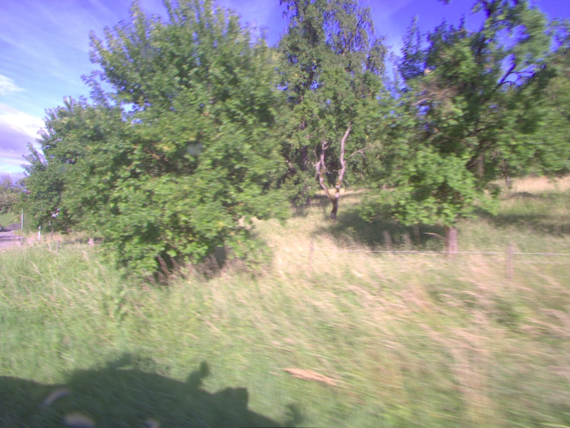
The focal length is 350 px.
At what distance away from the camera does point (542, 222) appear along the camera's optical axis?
1437cm

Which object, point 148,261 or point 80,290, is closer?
point 148,261

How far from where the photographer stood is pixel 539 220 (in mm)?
15383

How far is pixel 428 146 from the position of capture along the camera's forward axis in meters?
10.5

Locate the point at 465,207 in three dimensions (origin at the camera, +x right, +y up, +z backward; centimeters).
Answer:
(473, 17, -925)

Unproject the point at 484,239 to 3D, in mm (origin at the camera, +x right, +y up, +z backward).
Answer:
(6849, -836, -12104)

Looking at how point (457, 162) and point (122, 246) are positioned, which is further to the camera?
point (457, 162)

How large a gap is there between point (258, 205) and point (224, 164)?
1.26 metres

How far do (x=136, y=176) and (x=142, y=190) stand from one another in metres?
1.29

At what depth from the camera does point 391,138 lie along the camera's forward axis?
10270 millimetres

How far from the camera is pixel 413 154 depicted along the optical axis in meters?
10.4

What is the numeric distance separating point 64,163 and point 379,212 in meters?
17.0

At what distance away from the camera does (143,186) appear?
6.81m

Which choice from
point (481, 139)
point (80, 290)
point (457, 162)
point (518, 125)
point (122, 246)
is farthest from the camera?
point (481, 139)

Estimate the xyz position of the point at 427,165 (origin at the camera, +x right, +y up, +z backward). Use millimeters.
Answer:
(3789, 1231, -9383)

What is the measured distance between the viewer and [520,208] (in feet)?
58.9

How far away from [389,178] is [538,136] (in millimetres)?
3895

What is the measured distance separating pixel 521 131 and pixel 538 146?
19.0 inches

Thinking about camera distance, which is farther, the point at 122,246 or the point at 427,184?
the point at 427,184

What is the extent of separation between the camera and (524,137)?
8.25 metres

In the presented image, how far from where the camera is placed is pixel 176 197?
6.79 m

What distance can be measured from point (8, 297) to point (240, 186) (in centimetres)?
474

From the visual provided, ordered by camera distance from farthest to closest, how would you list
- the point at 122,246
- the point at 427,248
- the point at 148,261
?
the point at 427,248 → the point at 122,246 → the point at 148,261
